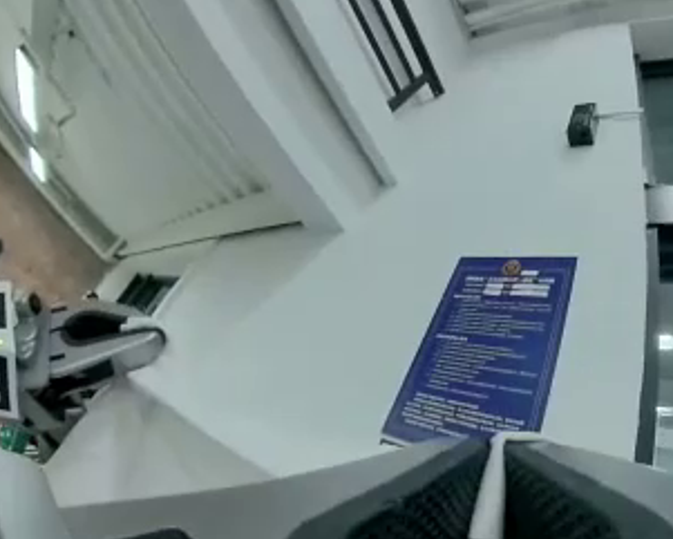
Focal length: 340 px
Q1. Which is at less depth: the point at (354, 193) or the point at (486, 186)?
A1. the point at (486, 186)

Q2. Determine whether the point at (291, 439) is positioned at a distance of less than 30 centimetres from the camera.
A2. no

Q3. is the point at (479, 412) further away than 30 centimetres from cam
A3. yes

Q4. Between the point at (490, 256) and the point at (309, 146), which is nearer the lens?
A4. the point at (490, 256)

